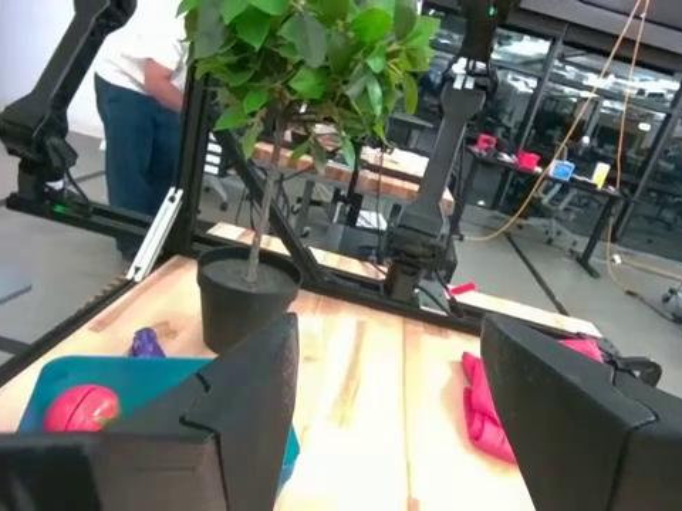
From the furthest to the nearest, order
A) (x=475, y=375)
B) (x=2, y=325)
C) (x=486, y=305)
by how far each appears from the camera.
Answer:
(x=2, y=325), (x=486, y=305), (x=475, y=375)

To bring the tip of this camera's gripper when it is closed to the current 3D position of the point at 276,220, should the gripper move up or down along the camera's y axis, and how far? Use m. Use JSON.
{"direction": "up", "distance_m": 0.070}

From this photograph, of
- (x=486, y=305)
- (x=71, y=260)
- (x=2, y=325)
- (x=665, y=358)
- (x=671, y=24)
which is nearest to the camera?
(x=486, y=305)

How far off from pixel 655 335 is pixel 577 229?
1.740m

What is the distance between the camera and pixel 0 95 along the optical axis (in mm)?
4148

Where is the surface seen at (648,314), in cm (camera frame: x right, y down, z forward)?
(238.8, 45.8, 349.4)

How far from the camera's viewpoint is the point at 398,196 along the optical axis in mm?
1830

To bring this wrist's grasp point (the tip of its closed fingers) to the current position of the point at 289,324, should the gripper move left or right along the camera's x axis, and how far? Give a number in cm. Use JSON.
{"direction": "left", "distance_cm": 2.5}

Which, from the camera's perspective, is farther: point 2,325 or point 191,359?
point 2,325

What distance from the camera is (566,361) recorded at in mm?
79

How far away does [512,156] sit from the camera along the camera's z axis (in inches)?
161.57

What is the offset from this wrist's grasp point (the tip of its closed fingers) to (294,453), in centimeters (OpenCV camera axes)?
(-4.9, 13.4, 24.8)

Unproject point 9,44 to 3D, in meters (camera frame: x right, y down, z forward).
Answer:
(-2.788, -1.776, 3.959)

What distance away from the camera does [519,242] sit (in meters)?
4.492

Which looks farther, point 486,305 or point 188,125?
point 486,305

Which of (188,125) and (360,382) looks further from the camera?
(188,125)

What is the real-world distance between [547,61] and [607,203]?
1.436 metres

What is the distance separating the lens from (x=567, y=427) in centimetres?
7.3

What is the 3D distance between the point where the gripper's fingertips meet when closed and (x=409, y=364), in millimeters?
523

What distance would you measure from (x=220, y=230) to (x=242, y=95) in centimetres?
48.4

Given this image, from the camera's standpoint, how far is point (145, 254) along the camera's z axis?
0.657 metres

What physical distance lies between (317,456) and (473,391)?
0.216m

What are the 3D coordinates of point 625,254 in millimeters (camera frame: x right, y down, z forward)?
(2867, -7, 4542)

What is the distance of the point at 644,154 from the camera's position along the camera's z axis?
13.641 feet

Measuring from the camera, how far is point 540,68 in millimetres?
4109

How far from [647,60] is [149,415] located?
501.0 cm

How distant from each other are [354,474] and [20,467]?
42.7 cm
